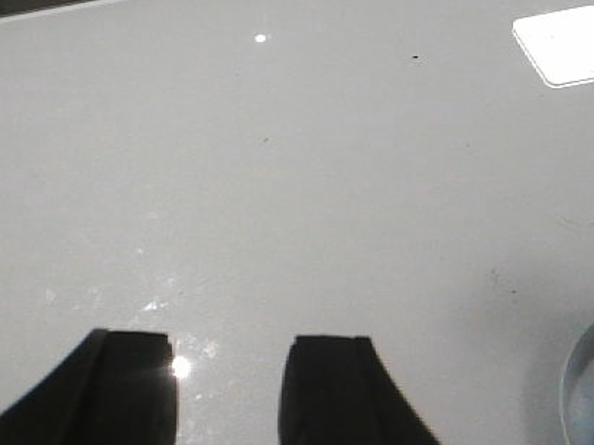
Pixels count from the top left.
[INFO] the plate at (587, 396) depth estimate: 45.7 centimetres
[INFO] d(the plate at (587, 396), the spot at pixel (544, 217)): 14.1 centimetres
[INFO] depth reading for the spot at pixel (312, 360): 10.9 centimetres
